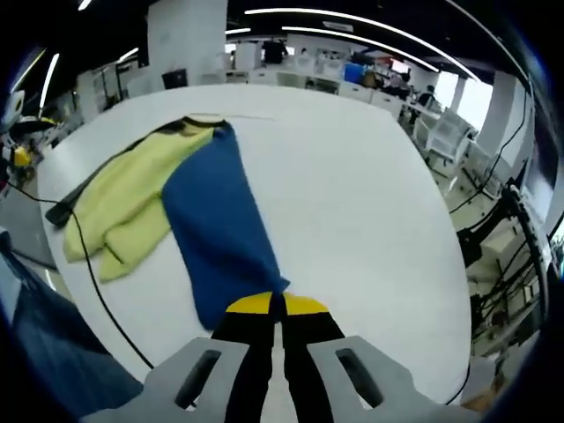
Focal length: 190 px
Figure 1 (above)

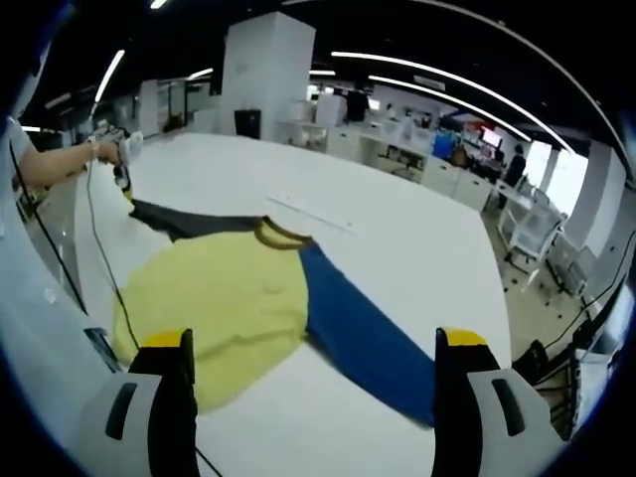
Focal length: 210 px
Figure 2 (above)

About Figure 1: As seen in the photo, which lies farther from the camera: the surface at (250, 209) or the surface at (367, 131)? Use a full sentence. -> Given the surface at (250, 209) and the surface at (367, 131), the farther one from the lens is the surface at (367, 131).
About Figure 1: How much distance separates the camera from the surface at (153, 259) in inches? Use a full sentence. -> The picture puts the surface at (153, 259) at a depth of 6.9 in.
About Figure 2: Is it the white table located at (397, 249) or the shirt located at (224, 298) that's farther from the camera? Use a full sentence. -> Of the white table located at (397, 249) and the shirt located at (224, 298), the one with the larger depth is the white table.
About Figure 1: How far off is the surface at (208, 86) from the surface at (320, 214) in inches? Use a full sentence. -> The segment joining the surface at (320, 214) and the surface at (208, 86) has a length of 46.2 in.
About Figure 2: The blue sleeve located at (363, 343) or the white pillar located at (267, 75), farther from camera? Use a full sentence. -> Given the blue sleeve located at (363, 343) and the white pillar located at (267, 75), the farther one from the lens is the white pillar.
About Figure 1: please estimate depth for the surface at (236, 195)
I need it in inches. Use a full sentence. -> The camera is separated from the surface at (236, 195) by 9.4 in.
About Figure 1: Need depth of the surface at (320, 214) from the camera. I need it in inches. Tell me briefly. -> The surface at (320, 214) is at a depth of 9.4 in.
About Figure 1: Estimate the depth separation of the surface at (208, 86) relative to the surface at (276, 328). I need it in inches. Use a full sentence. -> The depth offset of the surface at (208, 86) relative to the surface at (276, 328) is 30.9 in.
